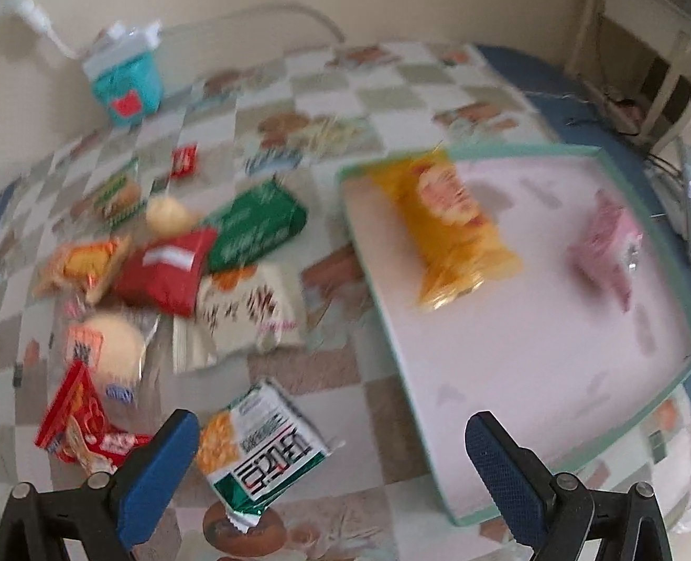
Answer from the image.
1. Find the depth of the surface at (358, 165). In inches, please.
8.5 in.
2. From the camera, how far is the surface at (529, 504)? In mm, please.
56 mm.
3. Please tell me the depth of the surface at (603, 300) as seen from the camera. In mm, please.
196 mm.
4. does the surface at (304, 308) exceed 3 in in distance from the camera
Yes.
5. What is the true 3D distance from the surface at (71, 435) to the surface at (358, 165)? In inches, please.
9.8 in.
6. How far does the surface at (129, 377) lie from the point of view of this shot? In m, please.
0.159 m.
